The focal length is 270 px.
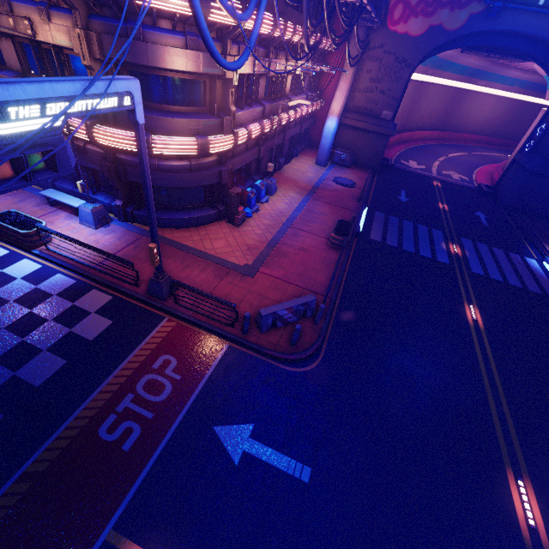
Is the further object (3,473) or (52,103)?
(3,473)

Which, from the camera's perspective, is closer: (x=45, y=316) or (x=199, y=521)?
(x=199, y=521)

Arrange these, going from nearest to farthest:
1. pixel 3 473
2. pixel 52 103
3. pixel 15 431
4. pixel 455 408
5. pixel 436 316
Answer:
pixel 52 103 → pixel 3 473 → pixel 15 431 → pixel 455 408 → pixel 436 316

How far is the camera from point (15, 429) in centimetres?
712

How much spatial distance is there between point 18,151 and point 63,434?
275 inches

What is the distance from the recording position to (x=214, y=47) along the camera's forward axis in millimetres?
5973

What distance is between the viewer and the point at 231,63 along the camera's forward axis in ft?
22.3

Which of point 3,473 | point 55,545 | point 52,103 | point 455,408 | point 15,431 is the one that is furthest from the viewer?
point 455,408

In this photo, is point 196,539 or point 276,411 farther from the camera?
point 276,411

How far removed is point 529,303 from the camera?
49.5 ft

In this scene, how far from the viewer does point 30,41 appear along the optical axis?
36.3 feet

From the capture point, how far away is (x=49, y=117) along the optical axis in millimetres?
5250

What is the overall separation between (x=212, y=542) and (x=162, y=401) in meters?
3.61

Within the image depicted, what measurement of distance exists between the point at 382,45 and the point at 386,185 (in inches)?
452

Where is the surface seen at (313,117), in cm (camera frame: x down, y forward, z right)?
(-1699, 2962, 421)

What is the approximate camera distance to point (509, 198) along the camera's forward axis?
85.0ft

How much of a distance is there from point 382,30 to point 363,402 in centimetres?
2871

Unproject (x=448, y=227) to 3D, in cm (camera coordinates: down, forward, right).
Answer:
(-358, 2102, 1330)

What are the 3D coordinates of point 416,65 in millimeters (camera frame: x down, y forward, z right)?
(-19130, 25141, 13002)

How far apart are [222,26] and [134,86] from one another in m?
6.94

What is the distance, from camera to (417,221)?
21.0 metres

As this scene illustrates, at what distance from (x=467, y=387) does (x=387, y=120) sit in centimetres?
2491

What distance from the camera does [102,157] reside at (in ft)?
42.3
